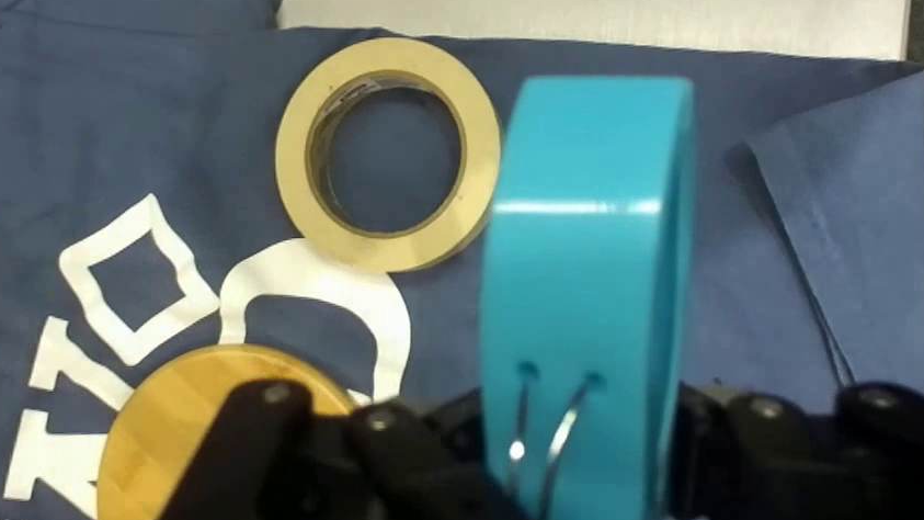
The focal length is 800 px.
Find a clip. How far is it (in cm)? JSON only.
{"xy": [575, 297], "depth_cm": 11.6}
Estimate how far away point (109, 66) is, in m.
0.442
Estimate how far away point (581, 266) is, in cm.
11.5
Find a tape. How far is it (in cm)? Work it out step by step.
Pixel: (389, 249)
Endpoints: (381, 274), (393, 38)
Size in pixels = √((393 - 381)² + (274 - 38)²) = 236 px
True size ≈ 11.1 cm
Depth = focal length · true size / size in pixels = 800 · 11.1 / 236 = 37.6 cm
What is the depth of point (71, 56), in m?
0.448
